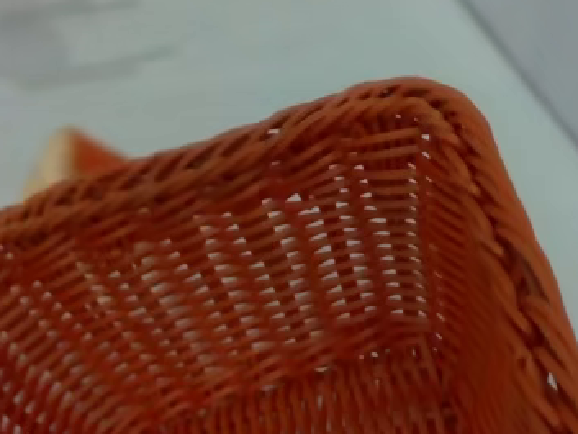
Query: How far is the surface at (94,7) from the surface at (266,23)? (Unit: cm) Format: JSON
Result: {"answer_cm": 11.2}
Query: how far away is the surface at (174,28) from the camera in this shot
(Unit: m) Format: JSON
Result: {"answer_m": 0.639}
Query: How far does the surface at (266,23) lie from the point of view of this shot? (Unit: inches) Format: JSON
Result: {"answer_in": 25.2}
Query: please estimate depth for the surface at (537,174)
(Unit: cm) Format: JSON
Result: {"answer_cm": 51.7}
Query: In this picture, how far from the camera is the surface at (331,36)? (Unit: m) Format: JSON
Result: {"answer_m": 0.628}
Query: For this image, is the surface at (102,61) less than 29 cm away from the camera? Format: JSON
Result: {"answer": false}
